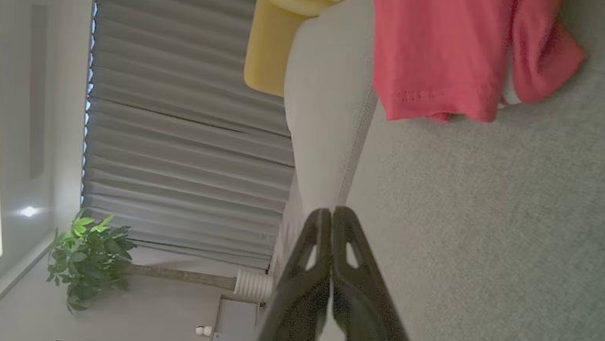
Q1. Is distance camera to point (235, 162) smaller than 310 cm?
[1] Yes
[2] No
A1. [2]

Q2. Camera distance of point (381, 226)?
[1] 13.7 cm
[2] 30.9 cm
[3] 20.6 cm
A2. [2]

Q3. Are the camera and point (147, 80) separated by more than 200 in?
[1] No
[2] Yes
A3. [1]

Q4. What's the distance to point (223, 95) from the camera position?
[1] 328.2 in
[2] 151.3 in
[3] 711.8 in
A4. [2]

